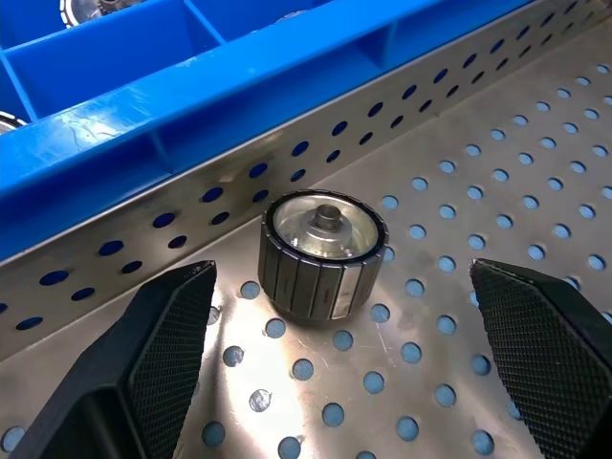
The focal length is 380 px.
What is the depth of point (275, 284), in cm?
10.9
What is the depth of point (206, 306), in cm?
9.0
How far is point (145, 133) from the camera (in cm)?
8.7
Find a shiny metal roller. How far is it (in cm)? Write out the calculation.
Location: (323, 239)
Edge pixels: (318, 319), (327, 191)
Span in pixels = √((327 - 318)² + (319 - 191)²) = 128 px
True span ≈ 3.9 cm
Distance = focal length · true span / span in pixels = 380 · 3.9 / 128 = 11.6 cm
